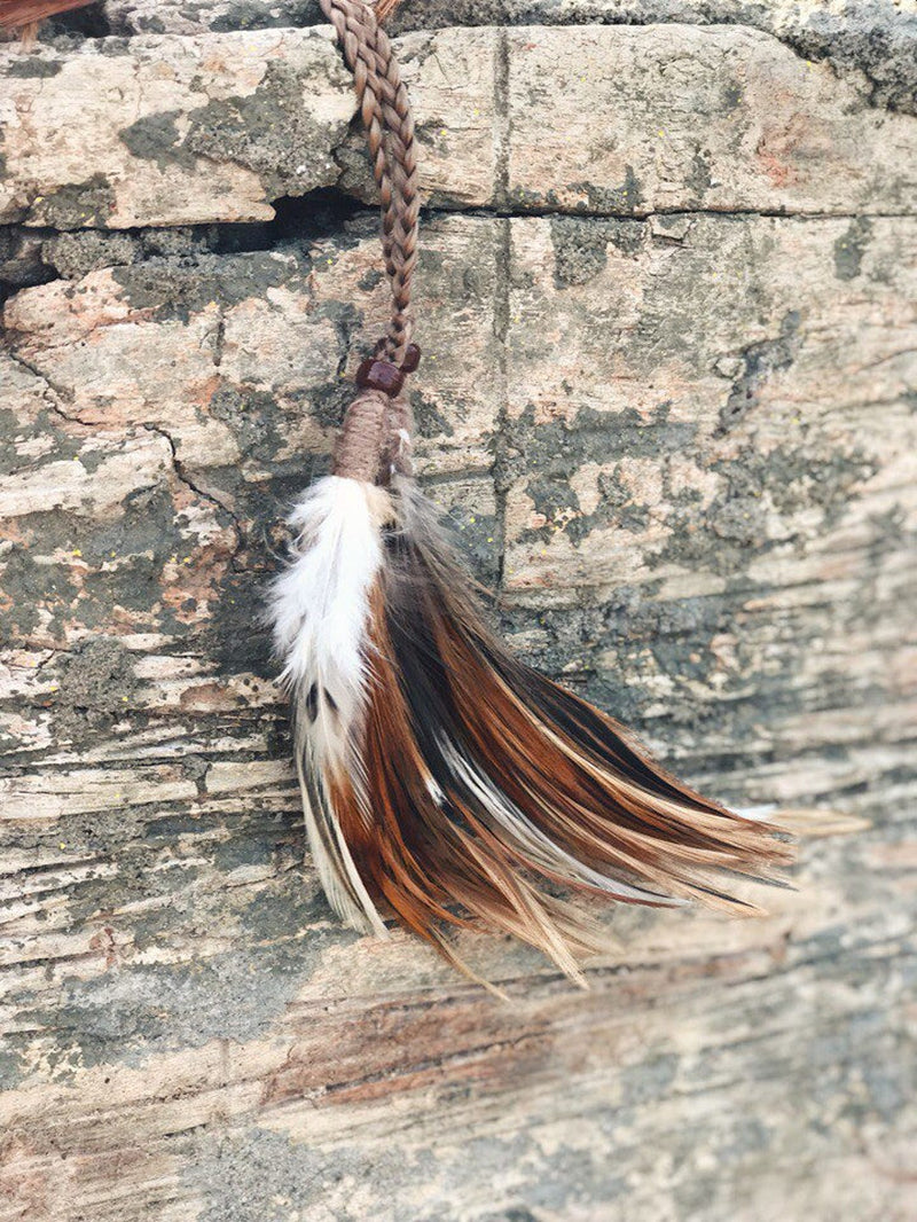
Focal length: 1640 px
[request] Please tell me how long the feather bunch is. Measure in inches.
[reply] Looks like 4.1 in.
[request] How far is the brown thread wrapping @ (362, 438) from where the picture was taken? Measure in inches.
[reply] The camera is 11.3 in from the brown thread wrapping @ (362, 438).
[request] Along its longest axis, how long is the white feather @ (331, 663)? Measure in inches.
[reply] Roughly 3.1 in at its longest.
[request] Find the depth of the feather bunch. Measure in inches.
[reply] Close to 11.9 in.
